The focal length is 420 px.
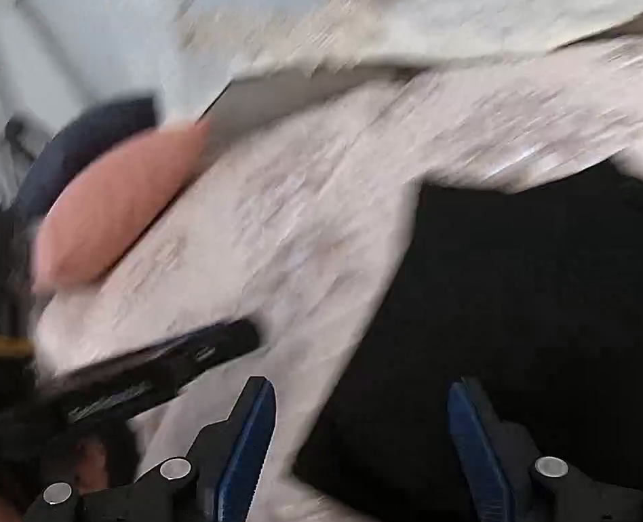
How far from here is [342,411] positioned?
0.205 metres

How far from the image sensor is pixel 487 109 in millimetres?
377

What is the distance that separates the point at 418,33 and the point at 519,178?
378mm

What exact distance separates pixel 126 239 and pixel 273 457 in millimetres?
566

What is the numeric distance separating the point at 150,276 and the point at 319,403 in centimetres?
37.3

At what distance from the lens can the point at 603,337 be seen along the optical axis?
5.84 inches

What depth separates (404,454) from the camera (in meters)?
0.169

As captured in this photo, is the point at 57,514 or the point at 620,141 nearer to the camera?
the point at 57,514

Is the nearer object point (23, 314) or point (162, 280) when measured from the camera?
point (23, 314)

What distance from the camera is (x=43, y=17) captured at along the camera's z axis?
1.430 m

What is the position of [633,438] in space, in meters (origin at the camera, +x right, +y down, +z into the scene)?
(0.114, 0.065, 0.112)

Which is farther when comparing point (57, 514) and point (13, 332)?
point (13, 332)

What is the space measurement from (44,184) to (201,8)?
488 mm

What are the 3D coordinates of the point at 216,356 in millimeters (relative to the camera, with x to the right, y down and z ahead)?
(-50, 44, 188)

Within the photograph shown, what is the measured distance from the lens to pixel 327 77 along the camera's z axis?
65.9 cm

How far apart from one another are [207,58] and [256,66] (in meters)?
0.147

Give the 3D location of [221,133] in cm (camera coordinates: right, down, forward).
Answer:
(-22.6, -28.6, 88.9)

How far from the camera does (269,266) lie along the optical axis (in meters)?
0.377

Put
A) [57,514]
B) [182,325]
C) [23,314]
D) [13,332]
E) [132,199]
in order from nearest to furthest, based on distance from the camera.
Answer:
[57,514] → [13,332] → [23,314] → [182,325] → [132,199]

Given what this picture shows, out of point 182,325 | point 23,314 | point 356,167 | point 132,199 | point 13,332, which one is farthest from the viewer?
point 132,199

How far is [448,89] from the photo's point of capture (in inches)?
18.60

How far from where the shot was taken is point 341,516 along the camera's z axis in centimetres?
16.5

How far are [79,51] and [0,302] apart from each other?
1.911 m
